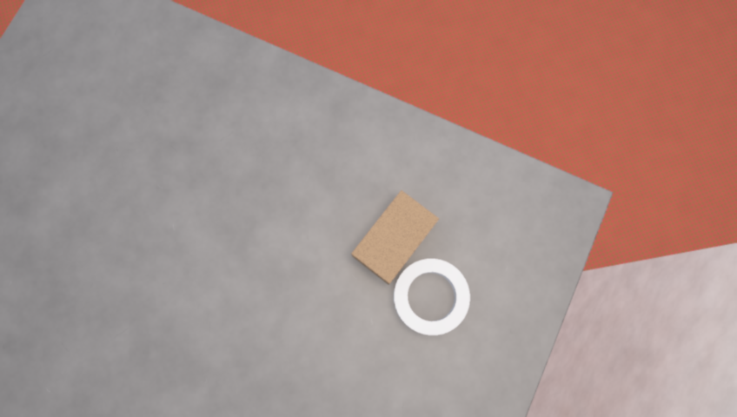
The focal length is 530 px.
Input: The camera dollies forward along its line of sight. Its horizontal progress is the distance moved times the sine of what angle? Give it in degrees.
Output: ~11 deg
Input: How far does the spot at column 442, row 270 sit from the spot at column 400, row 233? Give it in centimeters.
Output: ~8.9 centimetres
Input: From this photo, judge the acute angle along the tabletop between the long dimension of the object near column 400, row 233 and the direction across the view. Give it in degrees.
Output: ~52 deg
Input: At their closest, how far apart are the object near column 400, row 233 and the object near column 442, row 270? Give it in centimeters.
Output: ~0.5 centimetres
